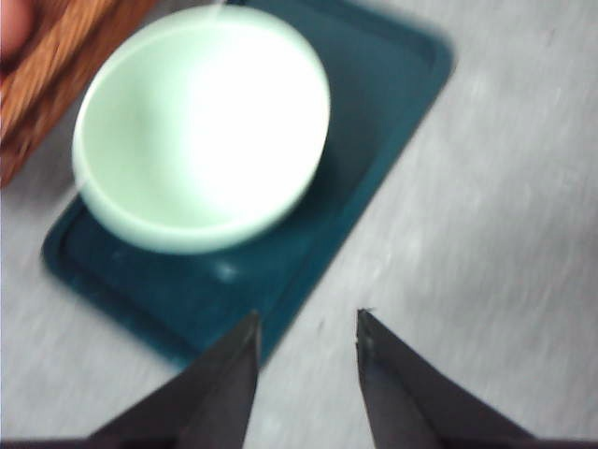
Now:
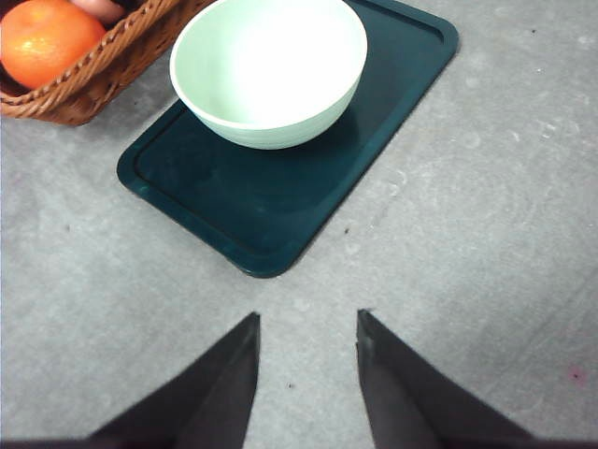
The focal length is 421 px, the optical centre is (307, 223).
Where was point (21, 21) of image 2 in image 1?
out of view
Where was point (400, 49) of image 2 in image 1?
[382, 68]
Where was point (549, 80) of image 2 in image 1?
[572, 107]
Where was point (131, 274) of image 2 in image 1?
[72, 389]
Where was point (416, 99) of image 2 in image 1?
[402, 143]
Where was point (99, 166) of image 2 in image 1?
[25, 244]
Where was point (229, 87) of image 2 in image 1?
[168, 141]
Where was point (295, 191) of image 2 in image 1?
[258, 275]
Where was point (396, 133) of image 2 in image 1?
[378, 189]
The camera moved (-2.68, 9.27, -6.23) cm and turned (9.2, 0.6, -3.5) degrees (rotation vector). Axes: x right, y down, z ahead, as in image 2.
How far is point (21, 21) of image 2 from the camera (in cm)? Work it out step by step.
In image 1: out of view, so can't triangulate
Depth by eye ≈ 30.7 cm
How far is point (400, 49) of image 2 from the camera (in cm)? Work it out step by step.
In image 1: (382, 68)
Lens distortion: small
Corrected for the turn = (382, 68) rotated by (-9.2, -0.6, 3.5) degrees = (381, 146)
Parallax in y = 146 - 49 = 97 px
Pixels from centre = 146 - 223 = -77 px
Depth = (focal length × move down - pixels from centre × move ahead) / parallax = (421 × 9.27 - (-77) × (-6.23)) / 97 = (3902.67 - 479.71) / 97 = 3422.96 / 97 = 35.3 cm
